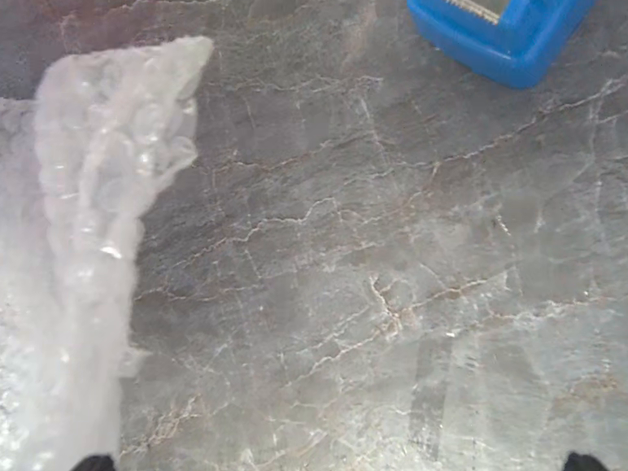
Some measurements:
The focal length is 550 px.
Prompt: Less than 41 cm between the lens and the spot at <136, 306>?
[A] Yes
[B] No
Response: A

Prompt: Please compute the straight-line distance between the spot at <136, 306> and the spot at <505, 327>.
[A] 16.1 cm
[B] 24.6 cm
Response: A

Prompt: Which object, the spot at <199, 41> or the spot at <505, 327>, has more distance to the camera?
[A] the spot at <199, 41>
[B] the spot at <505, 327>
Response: A

